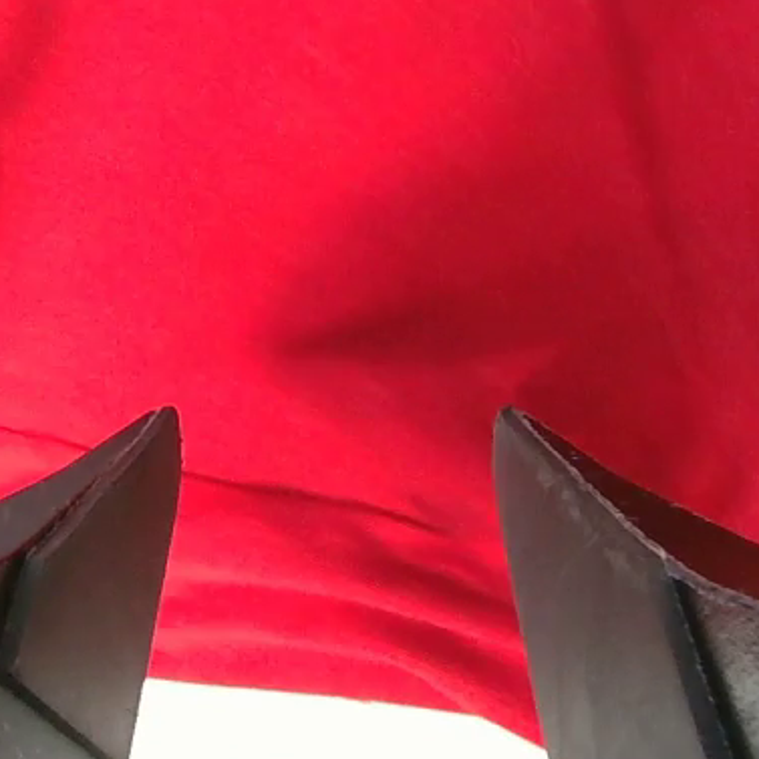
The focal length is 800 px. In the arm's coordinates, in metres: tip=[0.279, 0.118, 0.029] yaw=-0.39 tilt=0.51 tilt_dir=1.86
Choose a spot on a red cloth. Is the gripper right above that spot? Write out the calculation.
Red cloth: pixel (337, 149)
Where the gripper would land: (362, 386)
Gap right in the image ≈ -0.003 m
Gap up in the image ≈ 0.050 m
Image right, in the arm's axes = (cos(yaw), sin(yaw)) = (cos(-0.39), sin(-0.39)) = (0.925, -0.380)
Image up, in the arm's axes = (-sin(yaw), cos(yaw)) = (0.380, 0.925)
Move = gap right × image right + gap up × image up = -0.003 × (0.925, -0.380) + 0.050 × (0.380, 0.925) = (0.016, 0.047) m
Target = tip + move = (0.279, 0.118) + (0.016, 0.047) = (0.295, 0.165) m
Length of the move = √(0.016² + 0.047²) = 0.050 m
Lined up (within 0.02 m)? 0.050 ≥ 0.02, so no
